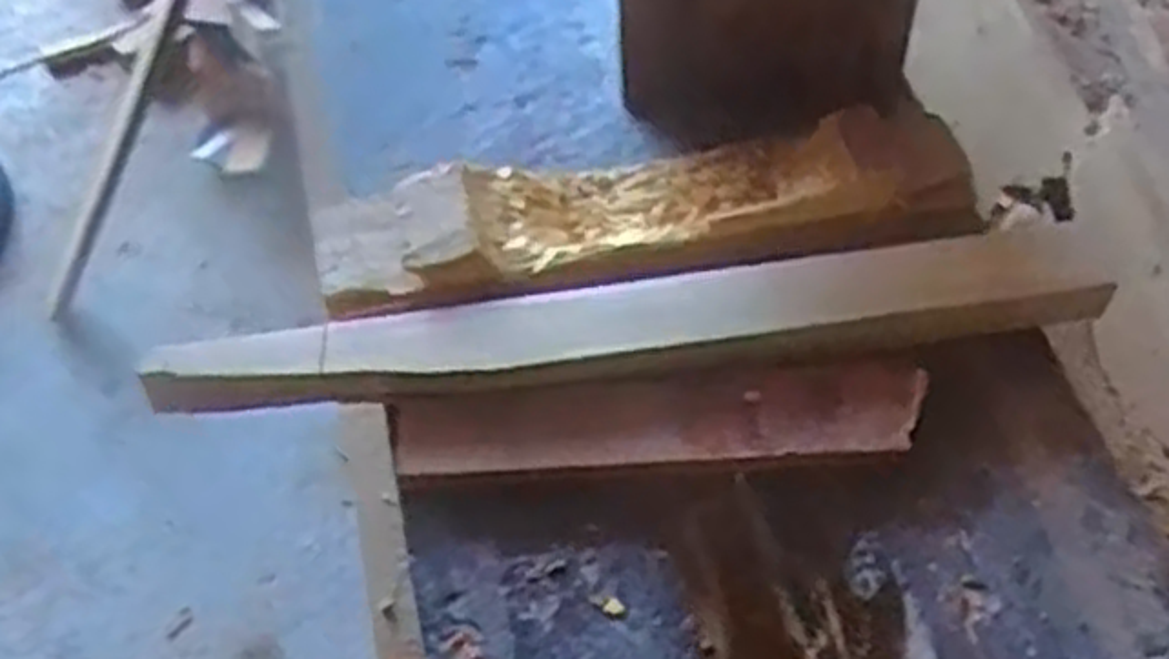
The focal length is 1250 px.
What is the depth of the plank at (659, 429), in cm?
69.8
